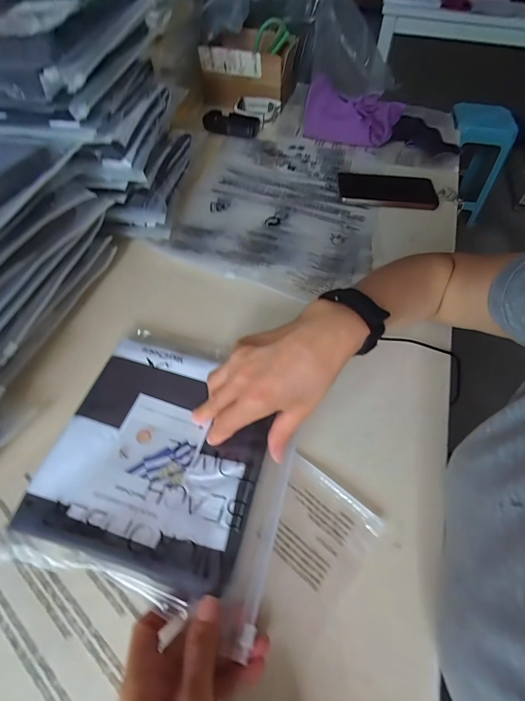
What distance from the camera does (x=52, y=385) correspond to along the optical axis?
0.370 m

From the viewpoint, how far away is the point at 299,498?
11.82 inches

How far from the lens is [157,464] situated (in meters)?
0.299

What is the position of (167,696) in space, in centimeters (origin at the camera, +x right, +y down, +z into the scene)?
(-5.5, 20.1, 19.1)

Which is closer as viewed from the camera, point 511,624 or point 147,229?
point 511,624

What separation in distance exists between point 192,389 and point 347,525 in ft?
0.639

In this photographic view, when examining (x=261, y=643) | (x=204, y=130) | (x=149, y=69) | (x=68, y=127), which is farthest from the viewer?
(x=204, y=130)

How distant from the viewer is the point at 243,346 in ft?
0.894

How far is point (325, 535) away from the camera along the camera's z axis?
11.31 inches

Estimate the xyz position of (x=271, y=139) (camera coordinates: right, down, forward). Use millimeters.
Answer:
(19, -419, 656)

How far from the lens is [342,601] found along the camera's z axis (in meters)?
0.264

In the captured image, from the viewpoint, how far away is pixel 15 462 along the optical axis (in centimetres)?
31.7

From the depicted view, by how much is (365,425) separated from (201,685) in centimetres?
23.9

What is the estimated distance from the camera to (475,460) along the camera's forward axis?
265 millimetres

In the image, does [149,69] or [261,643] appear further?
[149,69]

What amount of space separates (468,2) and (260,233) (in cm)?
171.9

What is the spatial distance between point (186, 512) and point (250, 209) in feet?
1.506

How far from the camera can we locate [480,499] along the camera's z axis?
243 mm

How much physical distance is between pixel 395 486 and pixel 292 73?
83.6 cm

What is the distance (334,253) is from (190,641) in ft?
1.478

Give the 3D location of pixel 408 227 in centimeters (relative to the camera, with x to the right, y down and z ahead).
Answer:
(24.9, -21.1, 56.4)

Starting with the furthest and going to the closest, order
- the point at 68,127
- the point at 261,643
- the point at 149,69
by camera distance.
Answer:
the point at 149,69, the point at 68,127, the point at 261,643

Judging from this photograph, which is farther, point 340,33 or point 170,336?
point 340,33
